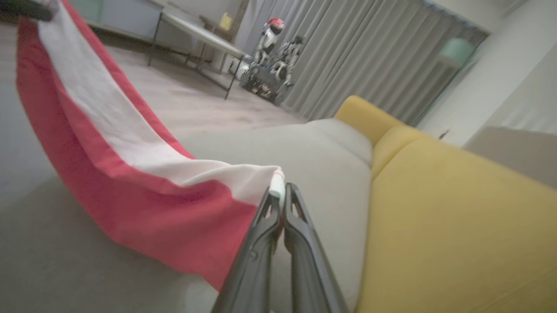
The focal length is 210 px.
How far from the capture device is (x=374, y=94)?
3090mm

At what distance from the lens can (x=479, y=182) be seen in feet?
1.35

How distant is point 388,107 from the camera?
3066mm

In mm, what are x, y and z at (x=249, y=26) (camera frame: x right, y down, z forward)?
(-459, -2312, 3328)

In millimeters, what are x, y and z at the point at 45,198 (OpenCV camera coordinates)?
(-259, 27, 226)

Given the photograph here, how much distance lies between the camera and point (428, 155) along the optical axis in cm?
76.2

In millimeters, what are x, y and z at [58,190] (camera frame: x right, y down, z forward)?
(-259, 19, 241)

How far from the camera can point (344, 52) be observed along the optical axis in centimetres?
310.0

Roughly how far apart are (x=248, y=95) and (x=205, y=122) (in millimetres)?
1522

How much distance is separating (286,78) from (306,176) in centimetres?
279.5

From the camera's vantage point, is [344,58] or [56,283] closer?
[56,283]

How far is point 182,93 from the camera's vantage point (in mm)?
1709

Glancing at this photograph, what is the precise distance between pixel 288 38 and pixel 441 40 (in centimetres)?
208.2

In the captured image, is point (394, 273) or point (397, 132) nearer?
point (394, 273)

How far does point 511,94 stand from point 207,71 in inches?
114.28

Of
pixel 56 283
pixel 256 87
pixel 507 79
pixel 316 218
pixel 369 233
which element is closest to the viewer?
pixel 56 283

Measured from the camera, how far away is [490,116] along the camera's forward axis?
3.933ft

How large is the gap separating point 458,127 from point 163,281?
2.01m

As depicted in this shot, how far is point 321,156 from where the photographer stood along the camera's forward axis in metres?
0.90

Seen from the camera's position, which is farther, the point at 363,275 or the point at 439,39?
the point at 439,39

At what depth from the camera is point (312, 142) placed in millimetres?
994

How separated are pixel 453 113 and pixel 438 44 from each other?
1.52 metres

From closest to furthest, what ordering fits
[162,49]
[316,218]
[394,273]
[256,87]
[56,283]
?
[56,283] < [394,273] < [316,218] < [162,49] < [256,87]
